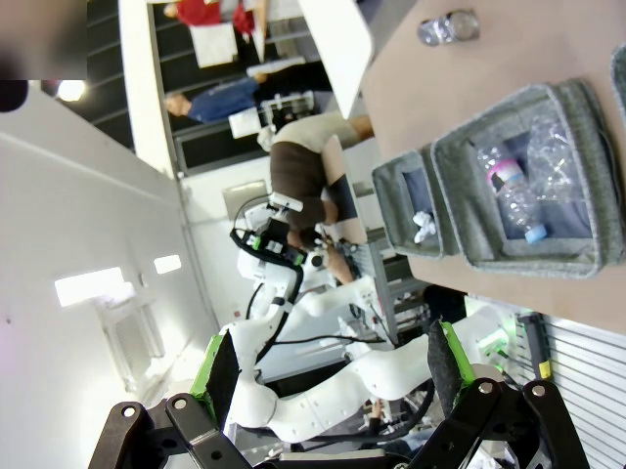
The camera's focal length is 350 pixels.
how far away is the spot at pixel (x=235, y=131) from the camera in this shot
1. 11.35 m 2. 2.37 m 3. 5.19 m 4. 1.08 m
3

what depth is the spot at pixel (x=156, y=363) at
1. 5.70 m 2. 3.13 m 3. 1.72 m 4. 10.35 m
2

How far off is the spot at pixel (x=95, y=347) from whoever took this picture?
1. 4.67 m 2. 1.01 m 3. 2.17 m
3

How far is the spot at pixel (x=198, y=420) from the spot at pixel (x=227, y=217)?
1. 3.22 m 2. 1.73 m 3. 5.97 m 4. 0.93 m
3

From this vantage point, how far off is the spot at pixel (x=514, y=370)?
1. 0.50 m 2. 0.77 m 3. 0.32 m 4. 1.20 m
2

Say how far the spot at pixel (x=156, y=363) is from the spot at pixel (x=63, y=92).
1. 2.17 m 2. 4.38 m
2

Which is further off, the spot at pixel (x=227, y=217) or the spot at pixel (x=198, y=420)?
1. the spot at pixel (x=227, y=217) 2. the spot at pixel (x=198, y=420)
1

